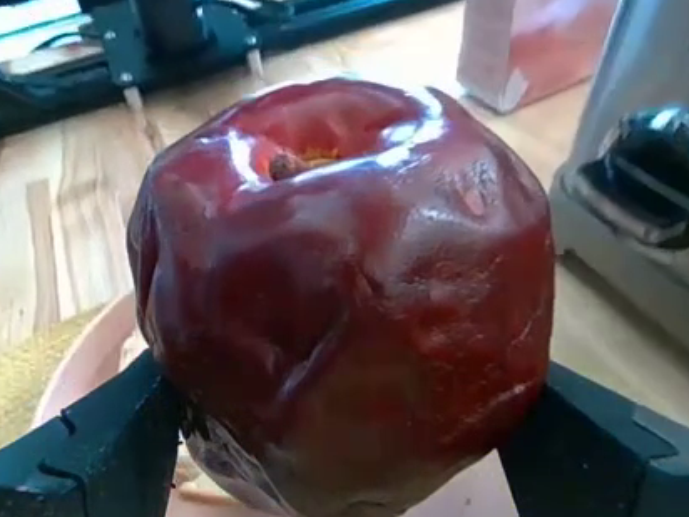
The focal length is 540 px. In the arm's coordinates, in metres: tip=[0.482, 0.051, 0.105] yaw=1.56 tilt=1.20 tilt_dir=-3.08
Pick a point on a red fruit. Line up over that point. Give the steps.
Red fruit: pixel (341, 231)
Going straight down, the gripper lands at: (331, 369)
Offset right in the image ≈ 0.005 m
Offset up in the image ≈ -0.018 m, ignoring height (the point only appears above the landing spot because of the viewpoint)
Image right, in the arm's axes = (cos(yaw), sin(yaw)) = (cos(1.56), sin(1.56)) = (0.011, 1.000)
Image up, in the arm's axes = (-sin(yaw), cos(yaw)) = (-1.000, 0.011)
Move = offset right × image right + offset up × image up = 0.005 × (0.011, 1.000) + (-0.018) × (-1.000, 0.011) = (0.018, 0.005) m
Target = tip + move = (0.482, 0.051) + (0.018, 0.005) = (0.500, 0.056) m
Distance to move = √(0.018² + 0.005²) = 0.019 m
Lined up before the move (within 0.02 m)? 0.019 < 0.02, so yes
